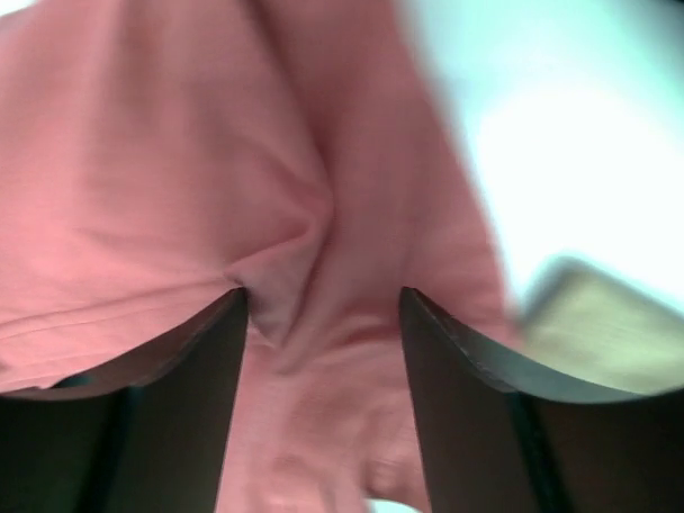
forward distance from the jaw tips along the tool axis to the red cloth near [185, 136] (cm) = 4.1
the red cloth lateral displacement from the gripper axis (cm; count left as positive) = 4.6
